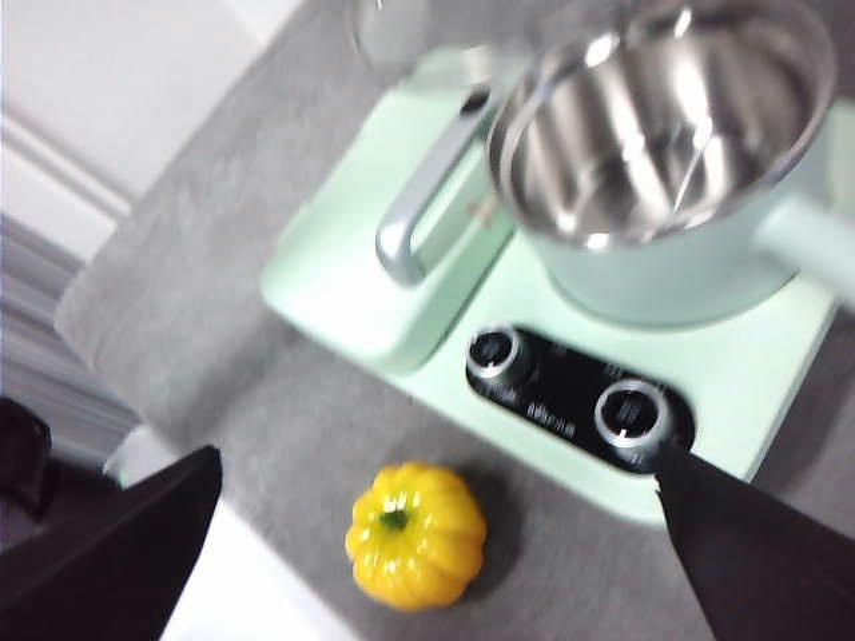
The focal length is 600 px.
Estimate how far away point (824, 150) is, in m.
0.254
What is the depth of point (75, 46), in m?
1.252
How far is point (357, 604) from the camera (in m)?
0.384
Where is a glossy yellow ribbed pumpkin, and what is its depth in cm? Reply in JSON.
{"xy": [417, 534], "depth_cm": 32.8}
